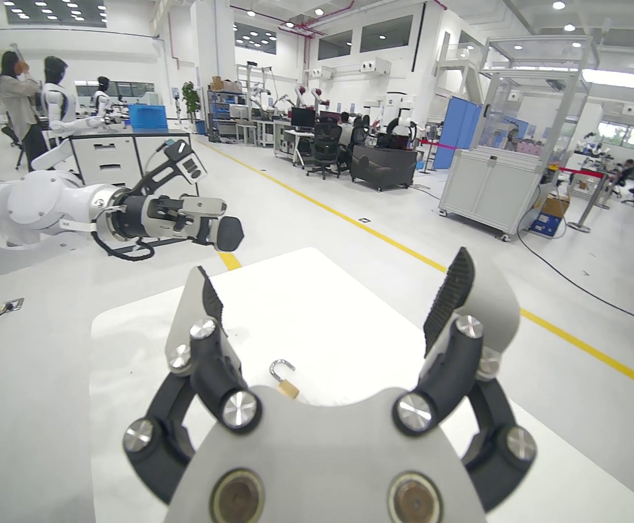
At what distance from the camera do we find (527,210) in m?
2.449

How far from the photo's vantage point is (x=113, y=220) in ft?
1.031

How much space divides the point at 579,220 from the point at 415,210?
7.892 ft

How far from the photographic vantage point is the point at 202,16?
504.9 cm

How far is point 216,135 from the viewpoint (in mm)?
6208

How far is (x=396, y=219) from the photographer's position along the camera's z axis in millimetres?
2924

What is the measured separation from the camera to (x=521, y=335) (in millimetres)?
1430

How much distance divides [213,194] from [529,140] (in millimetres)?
3849

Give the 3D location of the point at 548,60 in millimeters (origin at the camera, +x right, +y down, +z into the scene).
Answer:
(2293, -1932, 2140)

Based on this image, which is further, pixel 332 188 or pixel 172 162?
pixel 332 188

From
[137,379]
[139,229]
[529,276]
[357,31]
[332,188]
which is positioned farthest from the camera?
[357,31]

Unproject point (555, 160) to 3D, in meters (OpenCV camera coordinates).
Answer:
(2.349, -0.907, 2.230)

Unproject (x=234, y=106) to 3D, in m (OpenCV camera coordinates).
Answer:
(-2.275, -3.738, 5.919)

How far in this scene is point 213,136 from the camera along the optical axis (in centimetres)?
621.0

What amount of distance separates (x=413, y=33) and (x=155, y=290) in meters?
8.095

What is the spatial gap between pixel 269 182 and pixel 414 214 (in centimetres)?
238.4

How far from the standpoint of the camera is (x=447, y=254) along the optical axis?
2.246m

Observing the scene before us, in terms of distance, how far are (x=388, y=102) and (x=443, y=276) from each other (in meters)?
3.168

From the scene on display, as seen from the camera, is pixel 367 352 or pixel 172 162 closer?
pixel 172 162

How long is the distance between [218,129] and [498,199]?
655.3cm

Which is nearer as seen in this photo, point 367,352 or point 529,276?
point 367,352

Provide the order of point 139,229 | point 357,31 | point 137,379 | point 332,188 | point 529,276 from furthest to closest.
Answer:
point 357,31, point 332,188, point 529,276, point 137,379, point 139,229

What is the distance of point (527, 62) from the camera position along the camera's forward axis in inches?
91.74
